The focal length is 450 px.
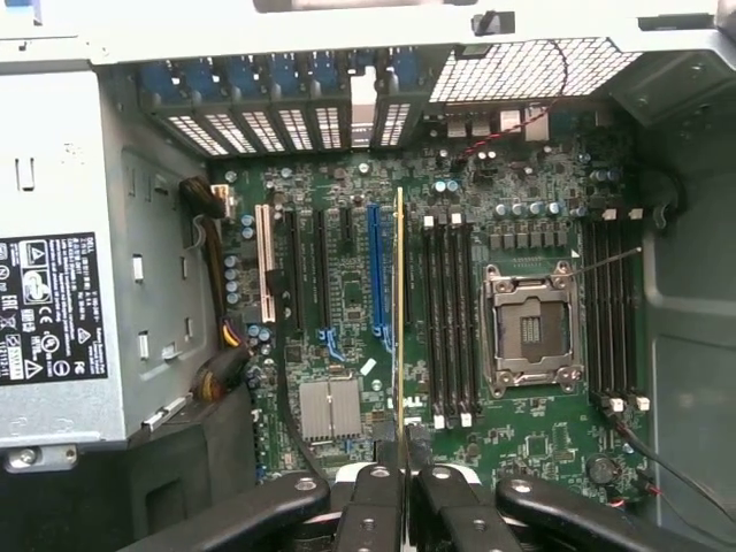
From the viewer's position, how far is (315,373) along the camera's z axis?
13.58 inches

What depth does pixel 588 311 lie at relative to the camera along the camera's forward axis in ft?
1.136

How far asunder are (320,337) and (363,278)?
0.055 metres

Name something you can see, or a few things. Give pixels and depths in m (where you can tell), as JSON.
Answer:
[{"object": "ram", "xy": [398, 311]}, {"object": "CPU socket", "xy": [533, 329], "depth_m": 0.346}]

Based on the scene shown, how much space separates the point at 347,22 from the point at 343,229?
0.159 metres

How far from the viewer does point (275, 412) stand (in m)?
0.345

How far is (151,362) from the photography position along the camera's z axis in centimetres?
22.9

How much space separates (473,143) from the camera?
13.33 inches

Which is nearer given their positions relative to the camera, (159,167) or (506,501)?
(506,501)

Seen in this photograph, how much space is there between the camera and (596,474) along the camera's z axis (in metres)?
0.348

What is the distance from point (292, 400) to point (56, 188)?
0.703ft

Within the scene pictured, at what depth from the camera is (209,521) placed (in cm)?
8.5

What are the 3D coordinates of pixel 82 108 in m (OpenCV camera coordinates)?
(-0.123, -0.075, 0.193)

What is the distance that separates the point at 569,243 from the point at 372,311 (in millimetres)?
161

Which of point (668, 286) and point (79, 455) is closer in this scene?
point (79, 455)

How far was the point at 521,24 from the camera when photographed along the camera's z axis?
194mm

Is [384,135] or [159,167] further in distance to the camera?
[384,135]

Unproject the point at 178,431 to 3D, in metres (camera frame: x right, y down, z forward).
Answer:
(-0.092, 0.073, 0.219)
